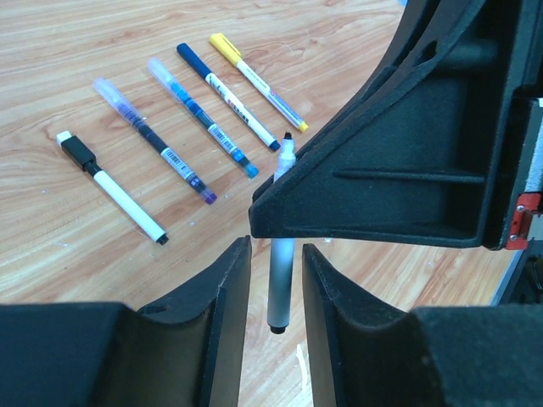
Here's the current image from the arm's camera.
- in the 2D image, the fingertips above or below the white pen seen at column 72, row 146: Below.
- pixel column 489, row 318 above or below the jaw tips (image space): Below.
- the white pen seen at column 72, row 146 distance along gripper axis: 102 mm.
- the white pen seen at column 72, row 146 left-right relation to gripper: Left.
